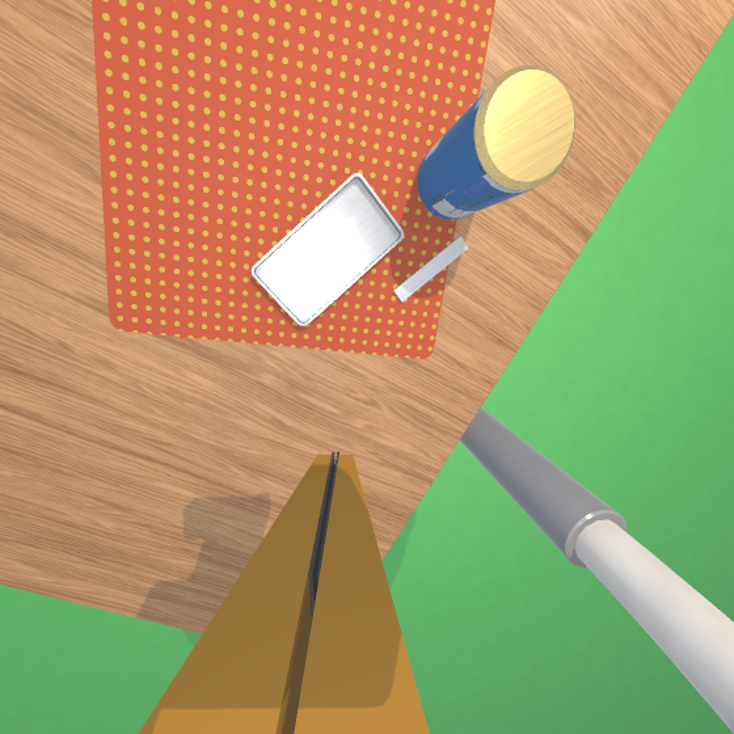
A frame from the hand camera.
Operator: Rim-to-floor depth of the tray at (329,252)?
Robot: approx. 0.3 inches
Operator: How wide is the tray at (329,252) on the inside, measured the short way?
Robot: approx. 2.5 inches
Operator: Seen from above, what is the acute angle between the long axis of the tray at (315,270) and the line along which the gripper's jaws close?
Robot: approx. 41 deg
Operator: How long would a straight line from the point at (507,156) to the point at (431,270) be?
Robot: approx. 5.3 inches
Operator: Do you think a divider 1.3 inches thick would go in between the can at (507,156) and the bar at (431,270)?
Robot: no
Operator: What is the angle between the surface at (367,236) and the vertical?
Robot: approx. 90 deg
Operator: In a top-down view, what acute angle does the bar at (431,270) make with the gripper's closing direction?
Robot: approx. 39 deg
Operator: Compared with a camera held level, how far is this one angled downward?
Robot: approx. 73 deg
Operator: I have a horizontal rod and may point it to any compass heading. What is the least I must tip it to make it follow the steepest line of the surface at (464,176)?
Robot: approx. 90 deg
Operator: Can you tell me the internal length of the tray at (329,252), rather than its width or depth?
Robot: approx. 4.9 inches
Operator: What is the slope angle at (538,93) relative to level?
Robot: approx. 0 deg
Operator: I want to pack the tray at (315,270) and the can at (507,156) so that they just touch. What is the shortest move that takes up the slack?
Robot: approx. 1.2 inches
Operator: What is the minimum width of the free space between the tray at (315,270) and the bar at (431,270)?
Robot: approx. 1.3 inches
